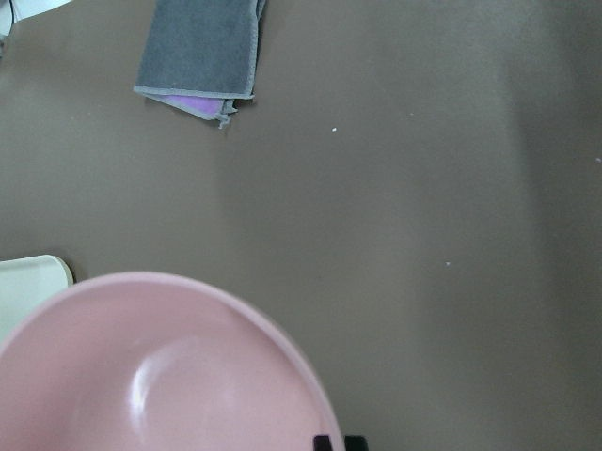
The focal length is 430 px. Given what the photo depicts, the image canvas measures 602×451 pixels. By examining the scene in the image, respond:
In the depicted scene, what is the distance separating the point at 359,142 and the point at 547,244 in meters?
0.152

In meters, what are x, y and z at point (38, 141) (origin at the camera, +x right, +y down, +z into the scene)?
(-0.314, -0.098, 0.516)

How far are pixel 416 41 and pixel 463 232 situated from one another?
0.485 ft

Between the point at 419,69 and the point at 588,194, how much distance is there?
5.66 inches

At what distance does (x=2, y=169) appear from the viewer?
545 millimetres

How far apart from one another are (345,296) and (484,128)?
0.161 meters

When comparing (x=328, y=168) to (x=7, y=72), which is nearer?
(x=328, y=168)

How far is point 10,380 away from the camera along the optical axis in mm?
184

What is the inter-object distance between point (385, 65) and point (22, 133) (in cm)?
44.9

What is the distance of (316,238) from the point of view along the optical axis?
358 millimetres

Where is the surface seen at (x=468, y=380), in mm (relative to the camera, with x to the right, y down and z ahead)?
(116, 109, 304)

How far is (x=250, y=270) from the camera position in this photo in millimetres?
384

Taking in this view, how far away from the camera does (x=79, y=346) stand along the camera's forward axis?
19.5cm

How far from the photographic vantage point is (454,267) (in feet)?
1.017

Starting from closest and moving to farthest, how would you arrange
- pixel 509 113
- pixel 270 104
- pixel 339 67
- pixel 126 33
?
pixel 509 113
pixel 339 67
pixel 270 104
pixel 126 33

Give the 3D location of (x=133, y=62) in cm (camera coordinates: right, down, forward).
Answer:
(-17.6, -16.8, 45.2)

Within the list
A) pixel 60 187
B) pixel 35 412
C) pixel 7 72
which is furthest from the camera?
pixel 7 72

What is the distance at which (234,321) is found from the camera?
0.668ft

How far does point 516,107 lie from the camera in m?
0.296

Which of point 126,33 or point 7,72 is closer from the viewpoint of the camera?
point 126,33

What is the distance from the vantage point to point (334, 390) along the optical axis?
347mm

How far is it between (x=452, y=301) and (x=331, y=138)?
15.7 centimetres

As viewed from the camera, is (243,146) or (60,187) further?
(60,187)
